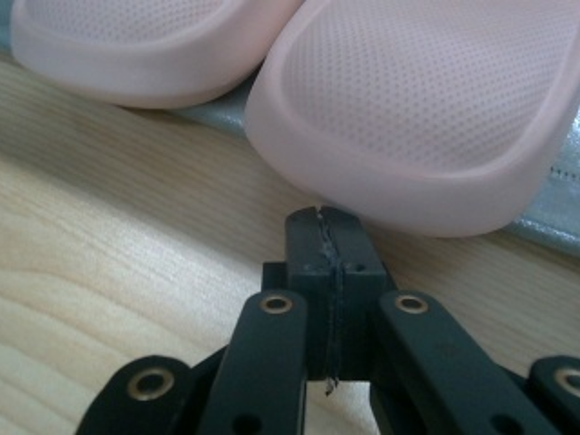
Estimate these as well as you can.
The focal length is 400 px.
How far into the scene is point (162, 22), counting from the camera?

11.7 centimetres

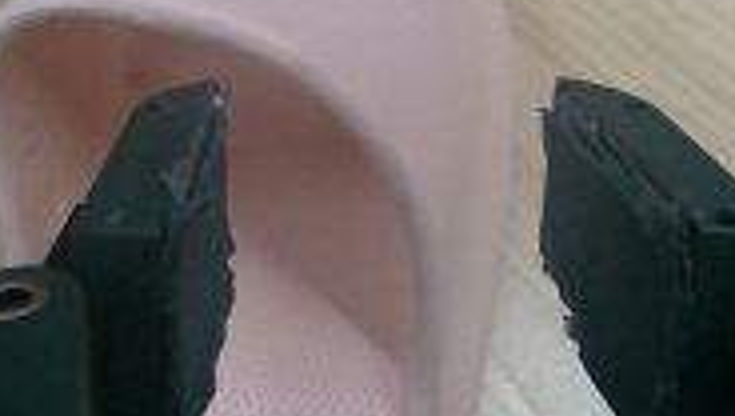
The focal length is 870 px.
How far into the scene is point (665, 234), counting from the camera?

7.8 centimetres

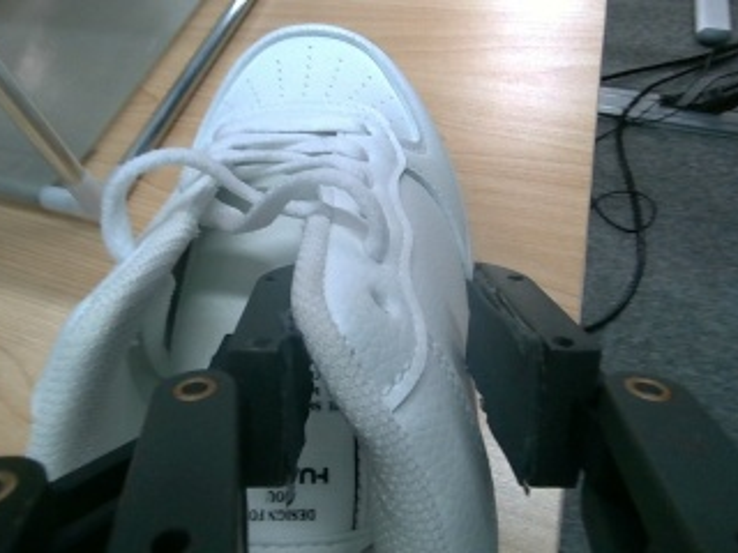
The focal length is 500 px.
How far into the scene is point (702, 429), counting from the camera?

6.2 centimetres

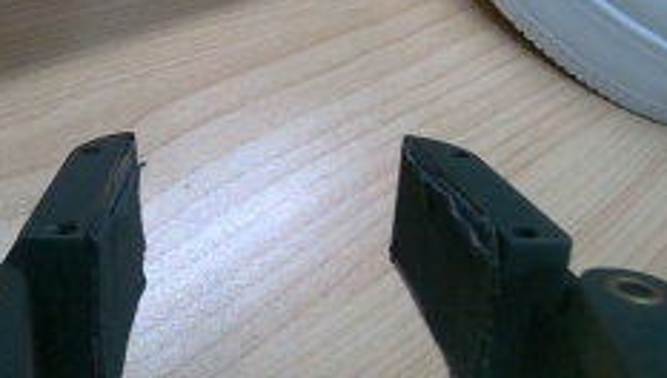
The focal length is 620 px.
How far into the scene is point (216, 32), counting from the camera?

20.1 centimetres

